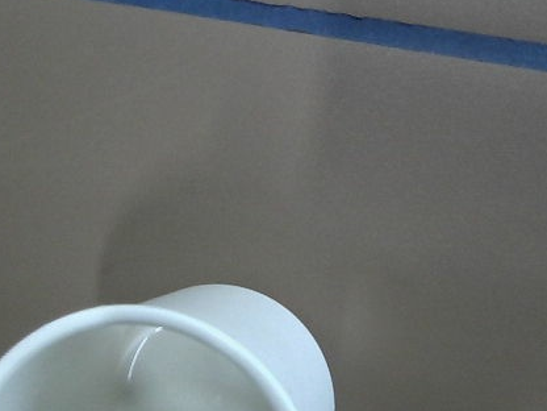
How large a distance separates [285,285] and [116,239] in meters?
0.070

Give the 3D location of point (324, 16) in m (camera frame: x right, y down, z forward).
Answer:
(0.020, -0.073, 0.233)

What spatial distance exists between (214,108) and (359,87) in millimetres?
57

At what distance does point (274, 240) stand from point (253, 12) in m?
0.089

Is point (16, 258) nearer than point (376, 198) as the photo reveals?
No

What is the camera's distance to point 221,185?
0.240m

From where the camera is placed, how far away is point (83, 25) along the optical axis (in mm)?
251

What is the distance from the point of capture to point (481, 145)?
0.727 ft

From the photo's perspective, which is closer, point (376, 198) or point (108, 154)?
point (376, 198)

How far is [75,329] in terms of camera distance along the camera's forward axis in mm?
163

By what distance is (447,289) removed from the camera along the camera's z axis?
224mm

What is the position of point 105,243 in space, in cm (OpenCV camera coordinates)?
(-6.6, 1.5, 24.9)

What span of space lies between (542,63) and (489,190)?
51mm

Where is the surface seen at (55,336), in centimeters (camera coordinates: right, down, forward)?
(-5.5, 3.3, 16.1)

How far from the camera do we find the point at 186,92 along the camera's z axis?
0.797 feet

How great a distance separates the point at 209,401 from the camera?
237 millimetres

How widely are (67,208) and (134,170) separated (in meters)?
0.032

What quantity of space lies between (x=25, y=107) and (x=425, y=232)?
0.168 metres

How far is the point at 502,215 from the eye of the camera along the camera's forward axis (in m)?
0.220

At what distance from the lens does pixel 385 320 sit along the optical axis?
0.747 ft
